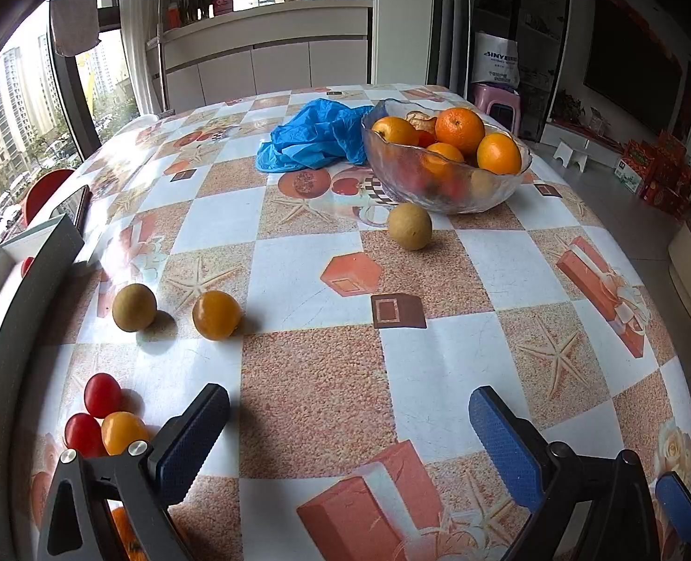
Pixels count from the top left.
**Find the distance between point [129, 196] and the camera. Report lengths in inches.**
9.2 in.

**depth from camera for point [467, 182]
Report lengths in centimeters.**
15.3 cm.

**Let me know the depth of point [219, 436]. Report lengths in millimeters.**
98 mm.

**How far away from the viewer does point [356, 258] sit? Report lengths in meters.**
0.161 m.

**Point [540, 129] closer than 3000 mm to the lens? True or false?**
True.

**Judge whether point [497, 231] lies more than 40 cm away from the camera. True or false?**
False.

